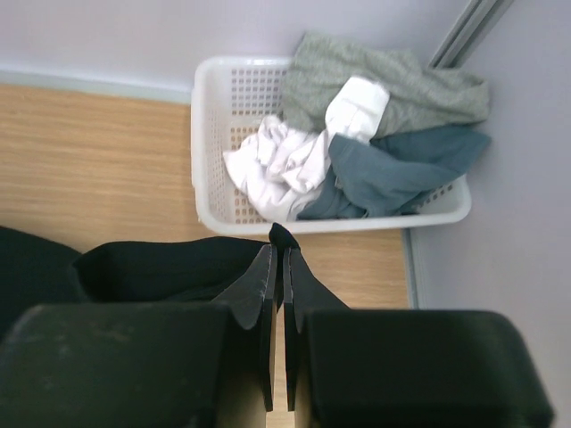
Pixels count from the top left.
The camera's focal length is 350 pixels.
(1) How far apart are the point at <62, 262> and the point at <313, 56> in real space, point to point (centimeters)?
Solution: roughly 42.0 centimetres
(2) please estimate depth for the point at <253, 112>
Report lengths in centimeters.
Solution: Maybe 56.0 centimetres.
(3) Give an estimate of the distance between the point at <421, 142> and the point at <450, 330>. Report lengths in centimeters.
Solution: About 48.8 centimetres apart.
(4) What's the camera depth reading for the point at <329, 81> (centimeters)?
Solution: 47.9 centimetres or so.
